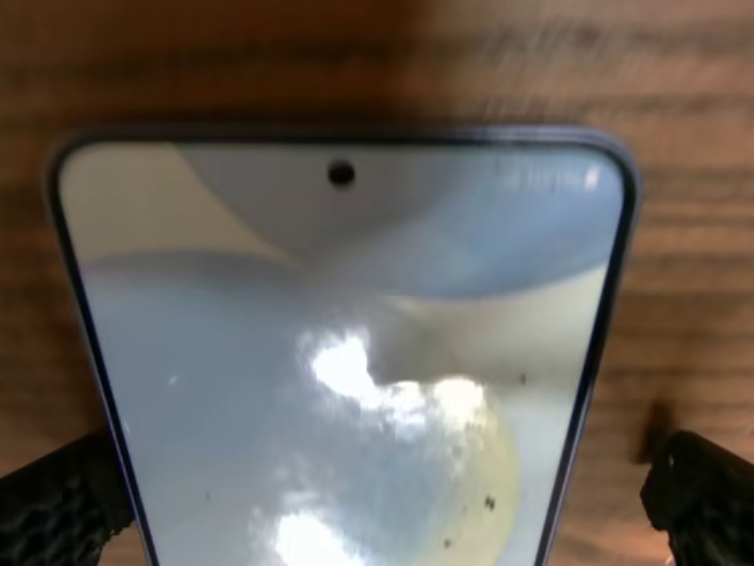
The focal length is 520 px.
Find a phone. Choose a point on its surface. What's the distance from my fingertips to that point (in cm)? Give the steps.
Where the fingertips would meet: at (367, 462), depth: about 9.5 cm
Phone: at (344, 283), depth: about 7.4 cm
Forward = object depth - fingertip depth = 7.4 - 9.5 = -2.1 cm
Right of the fingertips: about -0.3 cm
Down from the fingertips: about -3.3 cm
Straight-line distance = sqrt(forward^2 + right^2 + down^2) = sqrt((-2.1)^2 + (-0.3)^2 + (-3.3)^2) = 3.9 cm
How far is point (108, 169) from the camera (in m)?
0.068
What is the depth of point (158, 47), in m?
0.065
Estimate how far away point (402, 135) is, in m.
0.070
